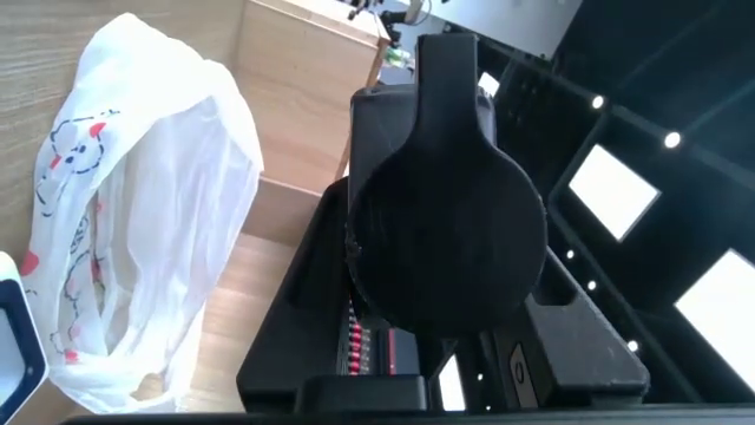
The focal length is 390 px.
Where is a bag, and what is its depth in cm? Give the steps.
Location: (148, 169)
Edges: (34, 187), (229, 253)
Size in the image = √((229 - 34)² + (253 - 187)²) = 206 px
Real size ≈ 20.8 cm
Depth = focal length · real size / size in the image = 390 · 20.8 / 206 = 39.4 cm
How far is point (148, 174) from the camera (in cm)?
41.9
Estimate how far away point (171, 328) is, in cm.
47.3
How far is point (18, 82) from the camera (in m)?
0.254
